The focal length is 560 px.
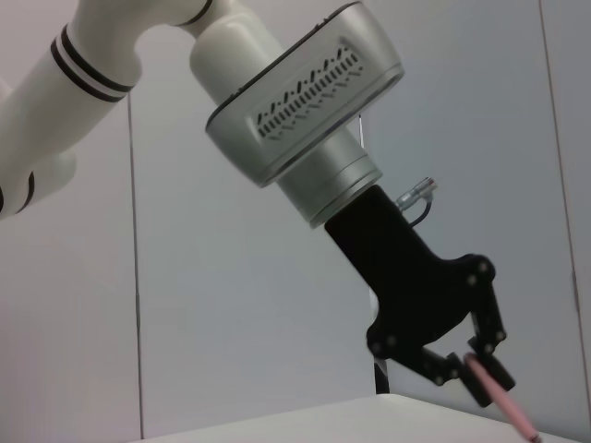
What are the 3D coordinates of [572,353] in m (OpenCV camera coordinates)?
(0.339, 0.164, 0.708)

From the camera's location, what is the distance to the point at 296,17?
1.02m

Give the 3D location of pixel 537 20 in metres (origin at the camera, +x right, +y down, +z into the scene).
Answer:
(0.309, -0.265, 0.738)

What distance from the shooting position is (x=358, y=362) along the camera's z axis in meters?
1.02

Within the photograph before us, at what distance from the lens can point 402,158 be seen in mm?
988

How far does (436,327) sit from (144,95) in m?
0.68

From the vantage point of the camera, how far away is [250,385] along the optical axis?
0.91 metres

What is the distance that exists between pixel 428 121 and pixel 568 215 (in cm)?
29.8

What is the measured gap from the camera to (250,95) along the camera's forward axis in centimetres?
28.0

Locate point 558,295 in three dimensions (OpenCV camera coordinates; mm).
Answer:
(329, 94, 724)

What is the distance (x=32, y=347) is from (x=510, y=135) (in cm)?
71.5

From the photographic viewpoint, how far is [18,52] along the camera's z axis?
792 millimetres

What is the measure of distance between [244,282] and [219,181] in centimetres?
17.3

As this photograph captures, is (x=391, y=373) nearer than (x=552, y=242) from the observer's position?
No

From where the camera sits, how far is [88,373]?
795 millimetres

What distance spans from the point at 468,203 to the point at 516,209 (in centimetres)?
8.9

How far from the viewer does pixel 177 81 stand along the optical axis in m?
0.90

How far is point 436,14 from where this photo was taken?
2.969 ft

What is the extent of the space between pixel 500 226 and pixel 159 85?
1.844ft

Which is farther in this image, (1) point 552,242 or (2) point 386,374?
(2) point 386,374
